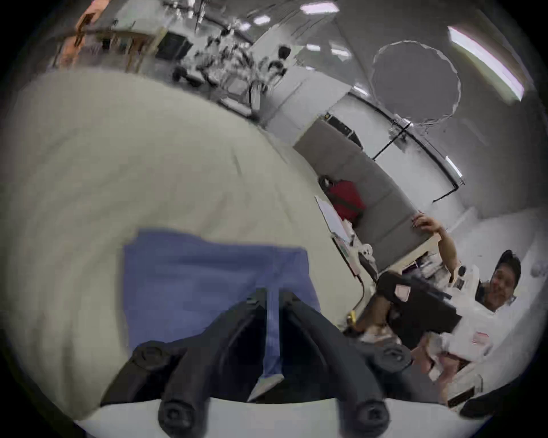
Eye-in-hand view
<question>please estimate depth for point column 292, row 232
Give it in centimetres.</question>
<answer>Approx. 38.1 cm</answer>
<question>what is distance of point column 337, row 197 to the camera
Give it in centimetres.</question>
<answer>Approx. 79.8 cm</answer>
<question>What's the depth of point column 274, row 120 in this frame? Give it in centimetres.</question>
<answer>Approx. 294.5 cm</answer>
<question>What distance separates point column 274, row 120 from point column 320, row 138? Give it in centimetres.</question>
<answer>Approx. 238.9 cm</answer>
